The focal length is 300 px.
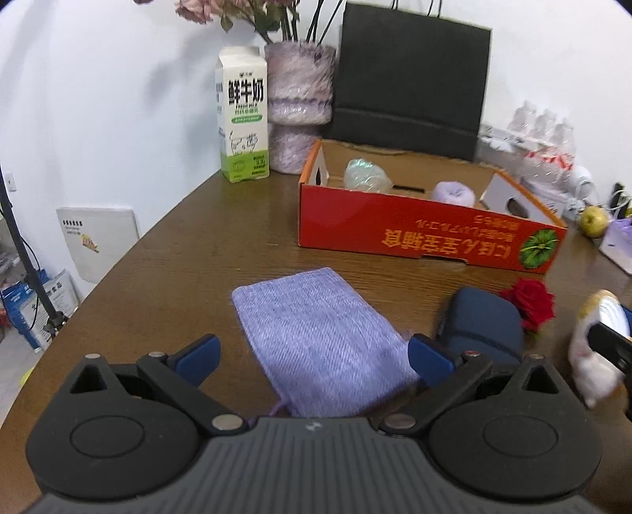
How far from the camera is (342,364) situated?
181 millimetres

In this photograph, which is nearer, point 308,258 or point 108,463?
point 108,463

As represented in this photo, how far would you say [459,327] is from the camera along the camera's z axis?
0.192 metres

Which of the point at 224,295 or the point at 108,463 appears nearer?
the point at 108,463

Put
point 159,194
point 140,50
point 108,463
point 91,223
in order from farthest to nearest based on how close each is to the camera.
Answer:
point 91,223 → point 159,194 → point 140,50 → point 108,463

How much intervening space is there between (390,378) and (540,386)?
10.7 cm

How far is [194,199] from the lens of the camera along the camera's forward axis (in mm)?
415

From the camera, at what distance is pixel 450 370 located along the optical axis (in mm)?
98

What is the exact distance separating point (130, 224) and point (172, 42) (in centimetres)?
52.8

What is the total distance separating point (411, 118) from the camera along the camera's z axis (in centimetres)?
43.2

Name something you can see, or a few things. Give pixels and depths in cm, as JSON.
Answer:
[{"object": "vase", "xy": [298, 107], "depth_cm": 43.2}, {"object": "milk carton", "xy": [242, 114], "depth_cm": 41.5}, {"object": "black bag", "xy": [411, 78], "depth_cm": 39.4}, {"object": "lilac pouch", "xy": [316, 336], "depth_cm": 20.1}, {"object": "navy case", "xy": [480, 327], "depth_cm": 18.7}, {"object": "pale lilac ball", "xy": [453, 191], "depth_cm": 34.6}]

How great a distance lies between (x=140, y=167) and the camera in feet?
2.142

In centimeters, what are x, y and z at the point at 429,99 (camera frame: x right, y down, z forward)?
(19.0, -27.2, 40.7)

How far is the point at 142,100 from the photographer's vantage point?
548 millimetres

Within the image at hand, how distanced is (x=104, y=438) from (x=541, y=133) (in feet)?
2.513

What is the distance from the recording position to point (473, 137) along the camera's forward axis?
0.422 meters

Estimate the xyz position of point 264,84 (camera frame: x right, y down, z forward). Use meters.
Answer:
(-0.081, -0.286, 0.403)

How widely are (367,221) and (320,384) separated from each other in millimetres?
170
